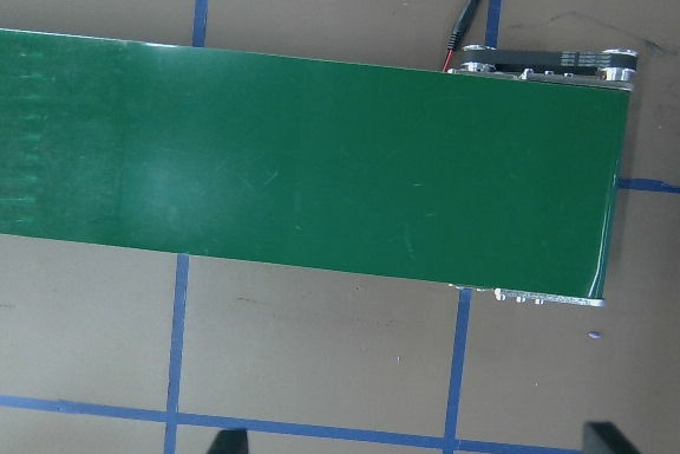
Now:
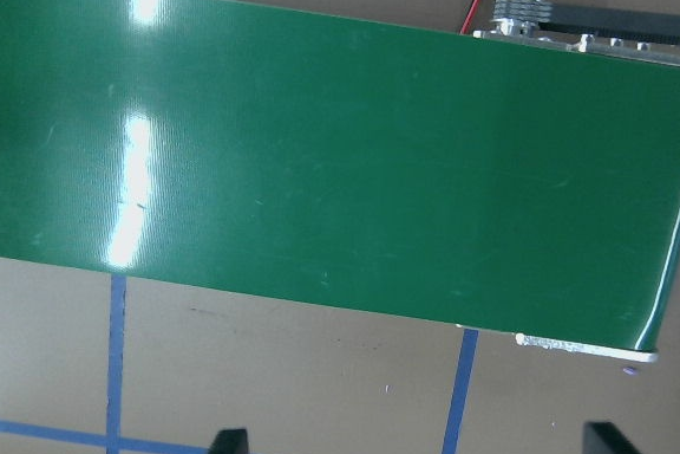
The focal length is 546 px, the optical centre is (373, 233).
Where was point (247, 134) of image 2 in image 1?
[289, 147]
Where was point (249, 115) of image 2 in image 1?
[291, 133]
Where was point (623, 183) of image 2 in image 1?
[564, 171]
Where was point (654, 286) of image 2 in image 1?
[595, 247]
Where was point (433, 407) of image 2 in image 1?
[437, 374]
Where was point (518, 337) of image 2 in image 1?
[497, 292]
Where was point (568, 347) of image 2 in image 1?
[535, 297]
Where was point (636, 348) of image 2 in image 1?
[589, 296]
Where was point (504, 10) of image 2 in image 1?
[469, 56]
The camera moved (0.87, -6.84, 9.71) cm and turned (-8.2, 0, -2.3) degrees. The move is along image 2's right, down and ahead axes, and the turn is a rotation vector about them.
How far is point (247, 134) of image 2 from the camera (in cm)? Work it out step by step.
In image 1: (289, 147)
Lens distortion: small
Corrected for the turn = (289, 147) rotated by (8.2, 0, 2.3) degrees = (291, 61)
Disparity in y = 61 - 134 = -73 px
Pixels from centre = 61 - 233 = -172 px
Depth = (focal length · move down - pixels from centre · move ahead) / disparity = (546 · (-6.84) - (-172) · 9.71) / (-73) = (-3734.64 - (-1670.12)) / (-73) = -2064.52 / (-73) = 28.3 cm
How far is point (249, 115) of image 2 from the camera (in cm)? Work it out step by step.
In image 1: (291, 133)
Lens distortion: small
Corrected for the turn = (291, 133) rotated by (8.2, 0, 2.3) degrees = (294, 46)
Disparity in y = 46 - 115 = -69 px
Pixels from centre = 46 - 233 = -187 px
Depth = (focal length · move down - pixels from centre · move ahead) / disparity = (546 · (-6.84) - (-187) · 9.71) / (-69) = (-3734.64 - (-1815.77)) / (-69) = -1918.87 / (-69) = 27.8 cm
